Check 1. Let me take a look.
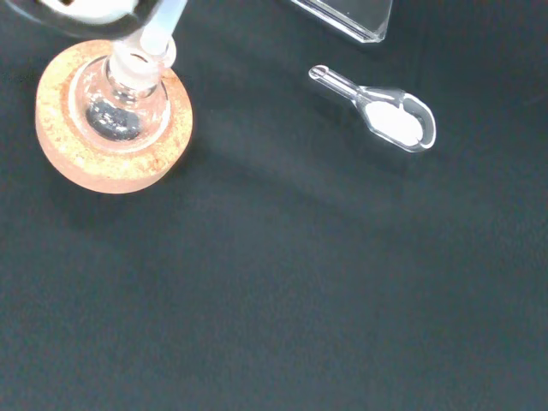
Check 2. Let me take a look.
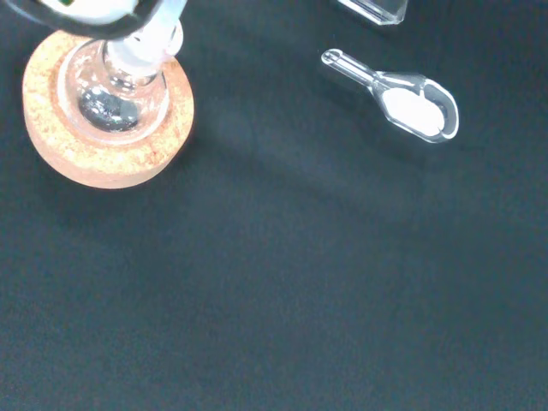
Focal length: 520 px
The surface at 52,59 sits 24.3 cm from the camera.
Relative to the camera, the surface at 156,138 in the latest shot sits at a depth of 25.8 cm.
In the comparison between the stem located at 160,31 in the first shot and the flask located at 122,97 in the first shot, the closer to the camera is the stem.
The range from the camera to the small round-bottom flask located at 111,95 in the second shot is 24.1 cm.
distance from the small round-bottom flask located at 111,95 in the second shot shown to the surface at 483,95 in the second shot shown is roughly 28.8 cm
